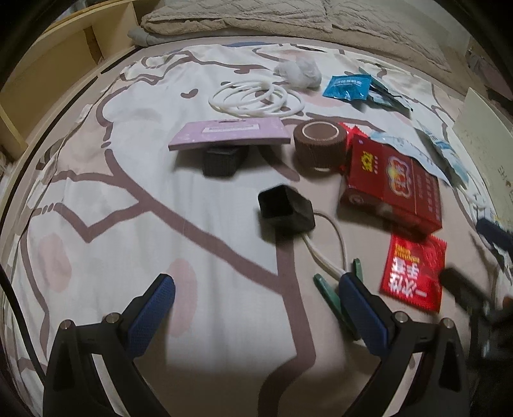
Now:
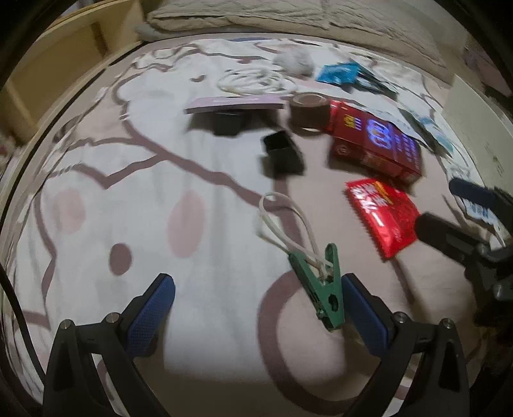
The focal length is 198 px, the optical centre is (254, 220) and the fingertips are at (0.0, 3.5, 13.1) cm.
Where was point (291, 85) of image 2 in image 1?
[296, 104]
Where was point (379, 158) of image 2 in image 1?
[398, 211]
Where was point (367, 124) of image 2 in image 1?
[388, 164]
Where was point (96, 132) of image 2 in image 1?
[77, 163]
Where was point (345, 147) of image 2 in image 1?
[360, 197]
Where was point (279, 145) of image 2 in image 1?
[280, 212]
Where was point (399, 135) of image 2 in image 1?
[421, 175]
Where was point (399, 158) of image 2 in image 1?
[420, 208]
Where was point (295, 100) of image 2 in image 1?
[303, 133]
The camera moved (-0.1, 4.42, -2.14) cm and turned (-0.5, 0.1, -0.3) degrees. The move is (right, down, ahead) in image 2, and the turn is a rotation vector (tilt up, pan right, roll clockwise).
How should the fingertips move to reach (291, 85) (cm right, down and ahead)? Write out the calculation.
Same point in image 1: (296, 104)
Lens distortion: too large to triangulate
Depth by eye ≈ 22.3 cm
Right of the camera ≈ 5.1 cm
Down from the camera ≈ -18.6 cm
Offset = (right, down, depth) − fingertips = (5.1, -18.6, 22.3) − (0.0, 3.5, 13.1) = (5.1, -22.1, 9.2) cm
Between the fingers? no
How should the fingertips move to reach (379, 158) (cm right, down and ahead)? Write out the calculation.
Same point in image 1: (398, 211)
Lens distortion: too large to triangulate
Depth by eye ≈ 13.1 cm
Right of the camera ≈ 10.1 cm
Down from the camera ≈ -5.0 cm
Offset = (right, down, depth) − fingertips = (10.1, -5.0, 13.1) − (0.0, 3.5, 13.1) = (10.1, -8.5, 0.0) cm
Between the fingers? no
